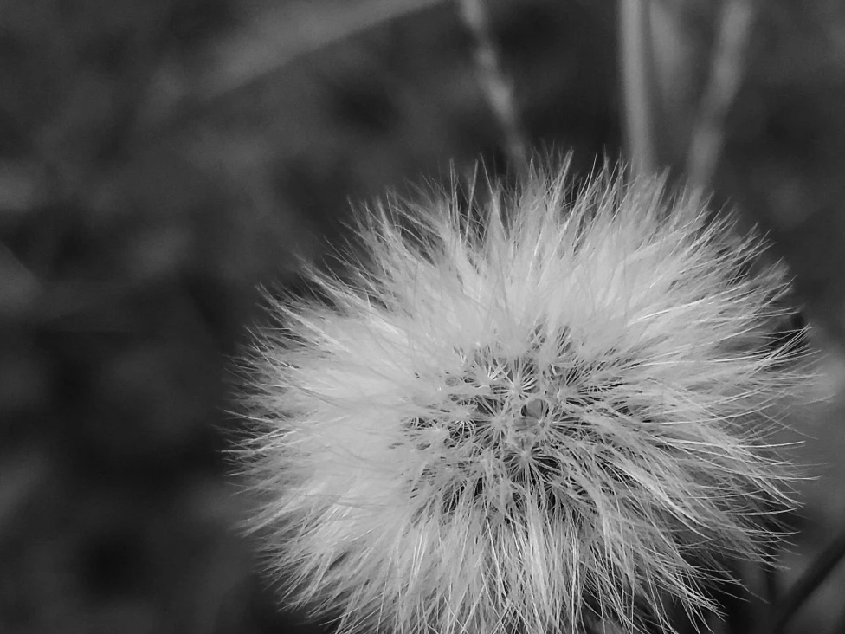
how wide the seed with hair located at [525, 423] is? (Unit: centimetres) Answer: The real width of the seed with hair located at [525, 423] is roughly 2.8 cm.
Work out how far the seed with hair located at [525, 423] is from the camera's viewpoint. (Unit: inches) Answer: In this image, the depth of the seed with hair located at [525, 423] is roughly 3.6 in.
